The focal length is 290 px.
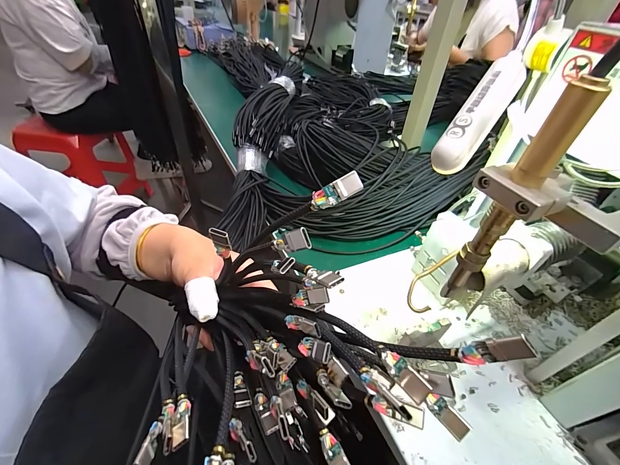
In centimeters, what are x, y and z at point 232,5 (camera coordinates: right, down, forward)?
(-33.2, -96.8, 124.8)

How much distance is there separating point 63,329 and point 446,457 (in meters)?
0.306

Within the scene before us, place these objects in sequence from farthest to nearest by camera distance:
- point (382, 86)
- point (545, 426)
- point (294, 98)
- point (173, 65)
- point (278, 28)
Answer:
point (278, 28), point (382, 86), point (173, 65), point (294, 98), point (545, 426)

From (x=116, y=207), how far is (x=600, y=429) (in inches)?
19.07

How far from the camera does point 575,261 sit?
0.343 meters

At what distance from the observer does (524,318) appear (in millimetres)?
346

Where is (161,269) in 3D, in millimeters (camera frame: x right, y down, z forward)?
(-143, 35, 280)

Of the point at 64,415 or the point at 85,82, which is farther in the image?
the point at 85,82

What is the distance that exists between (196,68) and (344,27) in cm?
65.2

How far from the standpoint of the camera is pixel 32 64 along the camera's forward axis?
1037 mm

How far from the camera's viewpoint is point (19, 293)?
0.176 m

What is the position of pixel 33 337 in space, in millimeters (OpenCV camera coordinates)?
(-168, 64, 177)

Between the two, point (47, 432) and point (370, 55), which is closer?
point (47, 432)

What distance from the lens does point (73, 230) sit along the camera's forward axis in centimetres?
25.9

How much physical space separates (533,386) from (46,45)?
153.5 centimetres

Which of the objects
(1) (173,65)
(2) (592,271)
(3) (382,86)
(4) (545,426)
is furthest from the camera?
(3) (382,86)

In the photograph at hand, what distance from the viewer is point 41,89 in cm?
107.7

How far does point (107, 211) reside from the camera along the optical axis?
0.301 m

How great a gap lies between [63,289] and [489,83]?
0.317 m

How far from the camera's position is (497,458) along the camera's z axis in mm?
244

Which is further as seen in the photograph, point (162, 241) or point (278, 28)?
point (278, 28)

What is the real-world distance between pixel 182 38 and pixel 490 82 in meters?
1.487

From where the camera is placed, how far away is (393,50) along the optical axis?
1137 millimetres
